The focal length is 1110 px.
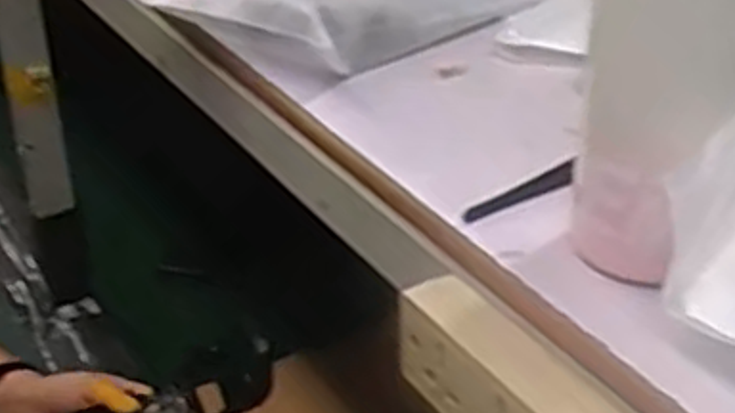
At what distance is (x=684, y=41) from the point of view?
1.464 ft

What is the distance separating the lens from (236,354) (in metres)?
0.941

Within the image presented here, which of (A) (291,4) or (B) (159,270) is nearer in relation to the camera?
(A) (291,4)

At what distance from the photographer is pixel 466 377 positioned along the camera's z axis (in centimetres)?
50.8

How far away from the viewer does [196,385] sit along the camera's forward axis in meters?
0.945

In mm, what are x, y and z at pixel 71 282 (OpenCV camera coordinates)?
(-377, 97, 1429)

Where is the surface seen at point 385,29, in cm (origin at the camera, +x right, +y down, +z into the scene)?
(1.2, -11.5, 72.6)

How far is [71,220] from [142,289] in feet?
0.468

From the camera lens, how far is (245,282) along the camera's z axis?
56.91 inches

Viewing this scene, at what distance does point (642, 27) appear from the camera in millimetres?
449

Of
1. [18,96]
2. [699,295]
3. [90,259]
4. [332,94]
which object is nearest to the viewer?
[699,295]

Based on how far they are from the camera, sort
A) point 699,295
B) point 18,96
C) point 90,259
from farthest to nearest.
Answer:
point 90,259
point 18,96
point 699,295

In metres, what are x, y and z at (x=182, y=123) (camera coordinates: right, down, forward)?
(-0.202, -0.091, 1.227)

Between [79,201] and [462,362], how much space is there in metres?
0.898

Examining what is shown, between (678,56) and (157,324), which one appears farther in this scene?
(157,324)

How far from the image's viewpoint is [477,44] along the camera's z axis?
77.6cm

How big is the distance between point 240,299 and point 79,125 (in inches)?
14.18

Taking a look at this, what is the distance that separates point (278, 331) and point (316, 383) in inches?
14.17

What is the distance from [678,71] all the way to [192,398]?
0.602m

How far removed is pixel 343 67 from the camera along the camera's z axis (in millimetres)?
702

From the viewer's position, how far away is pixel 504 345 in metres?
0.507

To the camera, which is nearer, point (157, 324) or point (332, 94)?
point (332, 94)

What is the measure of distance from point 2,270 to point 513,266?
3.500 ft
